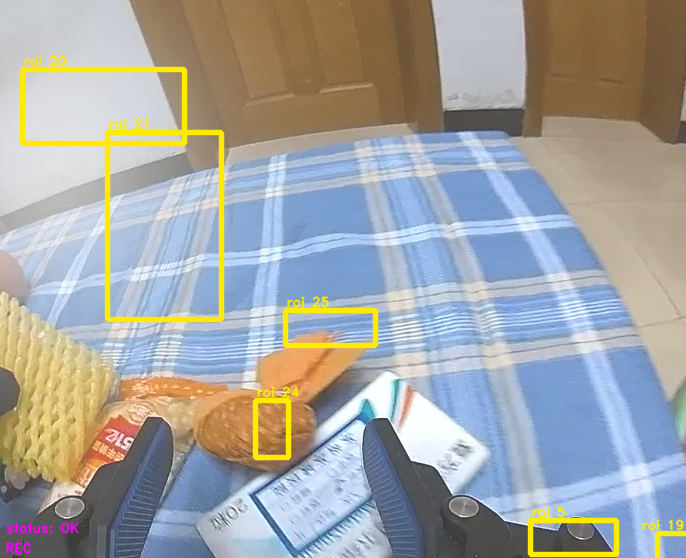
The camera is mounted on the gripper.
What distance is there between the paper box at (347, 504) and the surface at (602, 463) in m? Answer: 0.100
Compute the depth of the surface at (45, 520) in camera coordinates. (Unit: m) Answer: 0.054
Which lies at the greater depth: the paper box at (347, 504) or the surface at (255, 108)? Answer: surface at (255, 108)
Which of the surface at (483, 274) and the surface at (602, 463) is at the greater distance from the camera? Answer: surface at (483, 274)
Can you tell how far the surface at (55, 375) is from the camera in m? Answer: 0.132
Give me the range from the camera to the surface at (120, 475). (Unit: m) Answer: 0.075
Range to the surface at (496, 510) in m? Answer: 0.120
